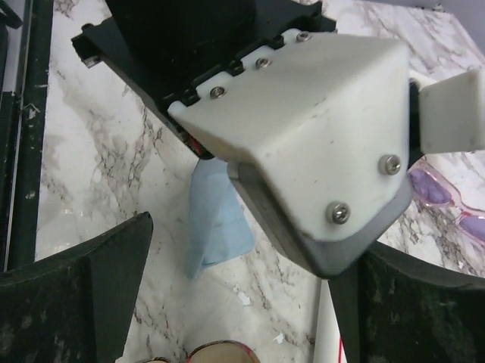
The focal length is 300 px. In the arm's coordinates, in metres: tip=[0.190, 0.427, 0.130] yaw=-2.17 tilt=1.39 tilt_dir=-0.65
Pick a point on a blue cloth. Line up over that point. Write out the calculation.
Blue cloth: at (221, 237)
Spot straight below the gripper: (233, 222)
Error right in the image ≈ 0.016 m (measured parallel to the ground, though from here the point appears left of the landing spot)
Error up in the image ≈ 0.032 m (measured parallel to the ground, though from here the point appears below the landing spot)
Image right, in the arm's axes = (cos(yaw), sin(yaw)) = (cos(-2.17), sin(-2.17)) = (-0.564, -0.826)
Image up, in the arm's axes = (-sin(yaw), cos(yaw)) = (0.826, -0.564)
Move = error right × image right + error up × image up = 0.016 × (-0.564, -0.826) + 0.032 × (0.826, -0.564) = (0.017, -0.031) m
New position = tip + move = (0.190, 0.427) + (0.017, -0.031) = (0.207, 0.396) m
Length of the move = √(0.017² + (-0.031)²) = 0.035 m
Already lined up (within 0.02 m)? 0.035 ≥ 0.02, so no
